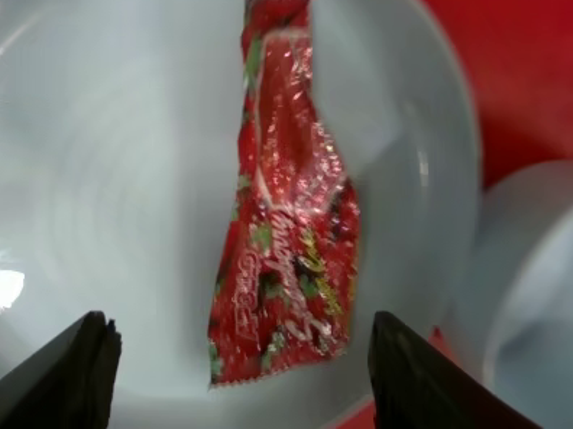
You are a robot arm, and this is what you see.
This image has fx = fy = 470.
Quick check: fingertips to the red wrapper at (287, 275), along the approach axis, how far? About 2.1 inches along the axis.
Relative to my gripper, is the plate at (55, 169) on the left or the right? That's left.
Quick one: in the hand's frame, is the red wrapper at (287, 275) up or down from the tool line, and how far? It's 1.0 inches down.
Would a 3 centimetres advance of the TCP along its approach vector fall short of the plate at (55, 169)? Yes.
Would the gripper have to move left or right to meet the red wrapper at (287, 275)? It's right for the red wrapper at (287, 275).
